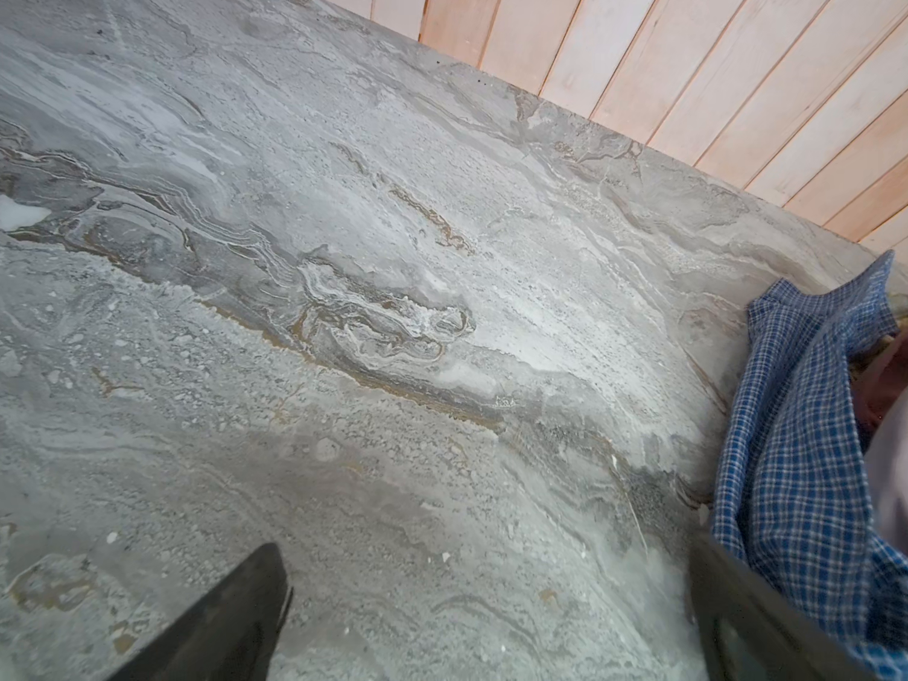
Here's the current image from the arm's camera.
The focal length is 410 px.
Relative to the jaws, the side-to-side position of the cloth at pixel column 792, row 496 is 157 mm right.
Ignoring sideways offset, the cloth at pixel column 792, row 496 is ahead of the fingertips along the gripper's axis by 84 mm.
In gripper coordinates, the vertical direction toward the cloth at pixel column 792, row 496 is down.
